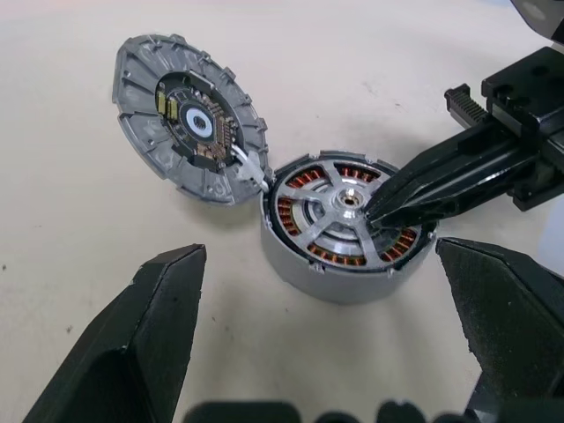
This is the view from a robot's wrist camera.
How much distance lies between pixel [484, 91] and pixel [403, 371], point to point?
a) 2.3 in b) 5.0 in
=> b)
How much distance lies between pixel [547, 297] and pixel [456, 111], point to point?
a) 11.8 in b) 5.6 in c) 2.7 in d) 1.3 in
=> b)
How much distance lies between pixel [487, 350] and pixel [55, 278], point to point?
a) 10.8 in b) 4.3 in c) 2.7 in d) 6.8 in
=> d)
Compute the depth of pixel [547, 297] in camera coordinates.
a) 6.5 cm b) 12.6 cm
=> a)
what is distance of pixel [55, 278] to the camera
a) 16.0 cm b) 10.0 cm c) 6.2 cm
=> a)
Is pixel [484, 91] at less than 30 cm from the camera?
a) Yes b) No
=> a)
